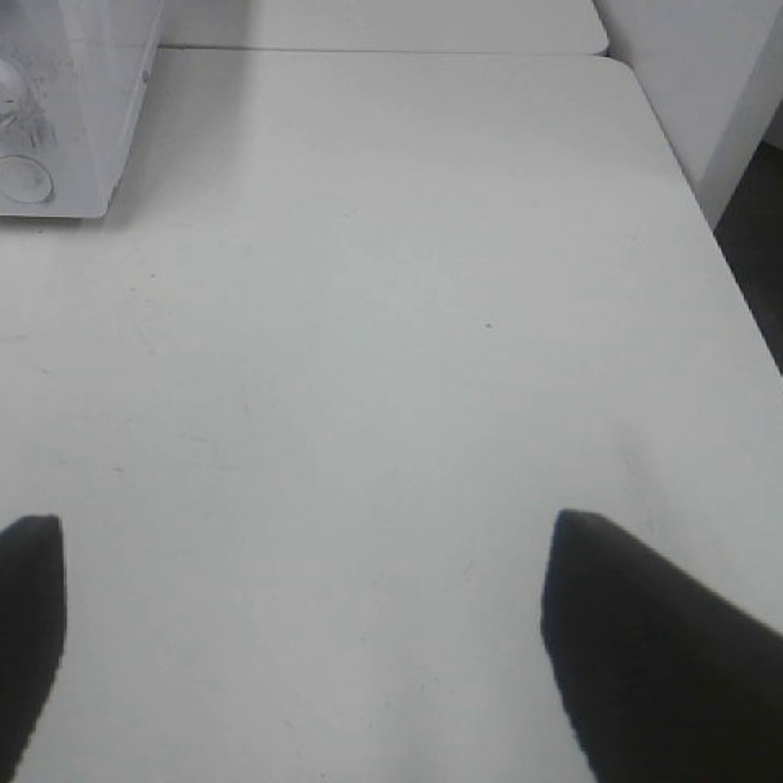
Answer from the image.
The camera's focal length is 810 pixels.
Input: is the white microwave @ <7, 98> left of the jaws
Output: yes
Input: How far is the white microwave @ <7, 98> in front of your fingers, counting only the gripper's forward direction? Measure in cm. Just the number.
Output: 36.1
